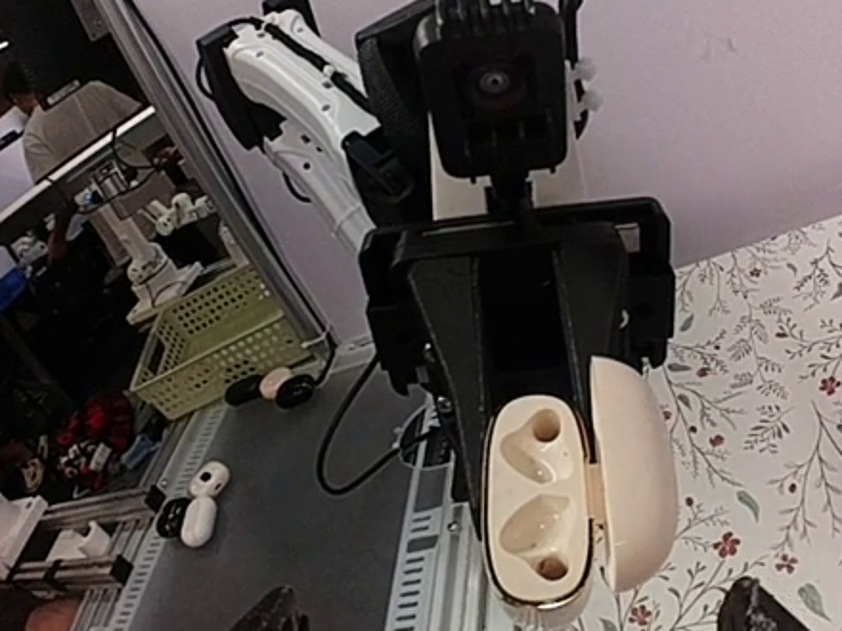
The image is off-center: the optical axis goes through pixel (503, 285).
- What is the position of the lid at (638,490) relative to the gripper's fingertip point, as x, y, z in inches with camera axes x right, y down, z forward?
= (0.9, -0.6, 0.9)
